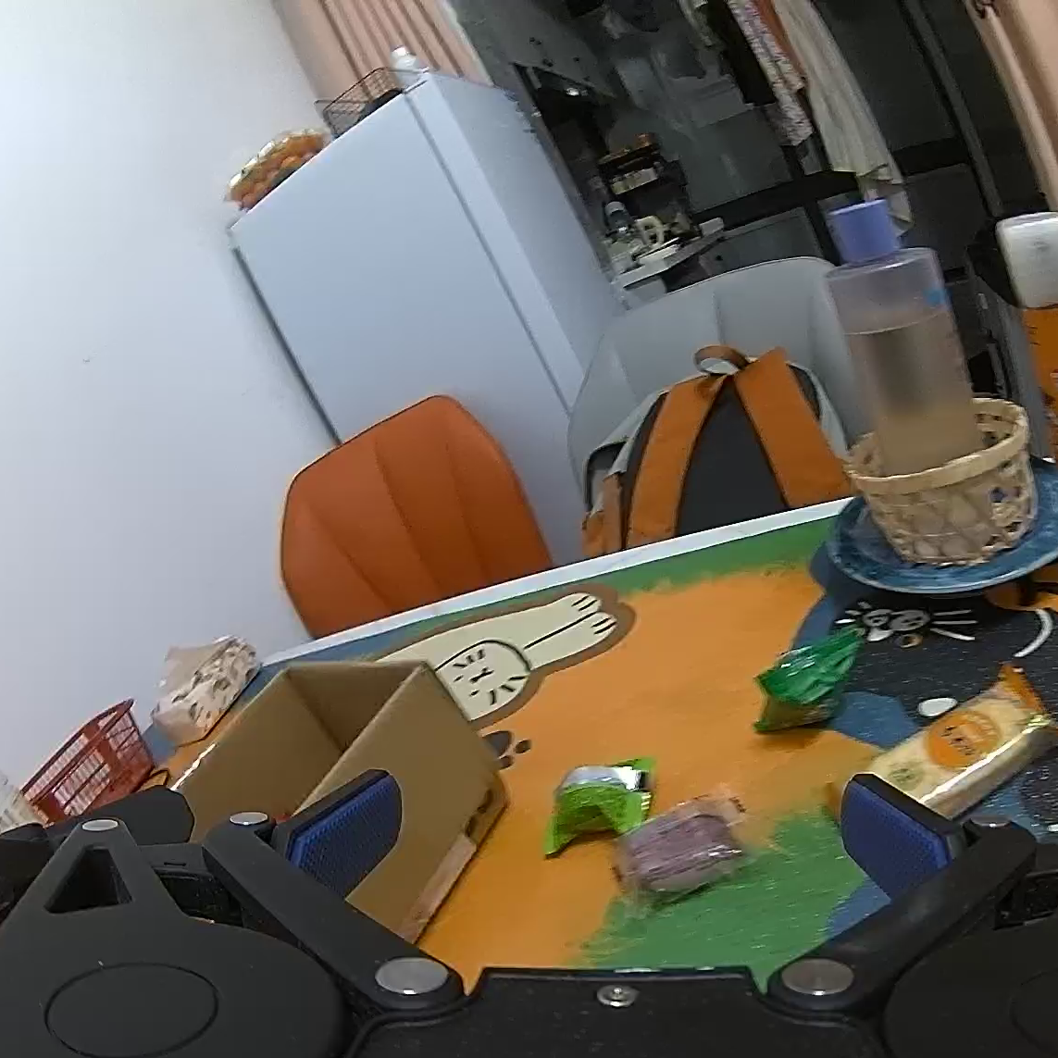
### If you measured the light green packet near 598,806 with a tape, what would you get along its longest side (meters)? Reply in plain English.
About 0.05 metres.

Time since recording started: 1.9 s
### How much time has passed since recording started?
1.9 s

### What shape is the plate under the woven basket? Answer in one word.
Round

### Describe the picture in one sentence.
A black gripper with blue pads reaches over a colourful table holding wrapped snacks, an open cardboard box and a bottle in a woven basket, with chairs and a white fridge behind.

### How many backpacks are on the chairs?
Just one

